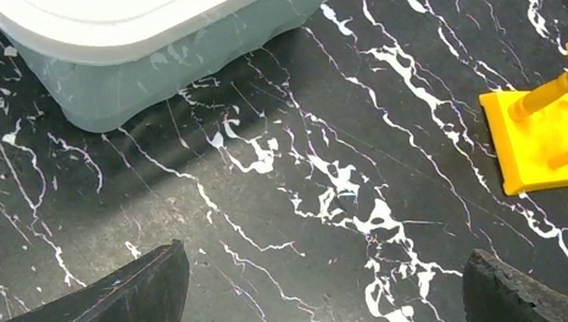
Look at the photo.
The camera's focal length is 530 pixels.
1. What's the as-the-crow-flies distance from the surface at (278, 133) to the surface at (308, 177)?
3.3 centimeters
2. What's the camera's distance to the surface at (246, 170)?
31.7 centimeters
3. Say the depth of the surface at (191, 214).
29.9 centimeters
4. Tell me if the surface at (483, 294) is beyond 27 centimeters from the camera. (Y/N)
N
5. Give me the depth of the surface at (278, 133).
33.2 centimeters
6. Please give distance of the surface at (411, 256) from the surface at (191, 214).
14.2 centimeters
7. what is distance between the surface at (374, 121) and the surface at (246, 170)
9.8 centimeters
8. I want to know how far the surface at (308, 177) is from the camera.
32.9 centimeters
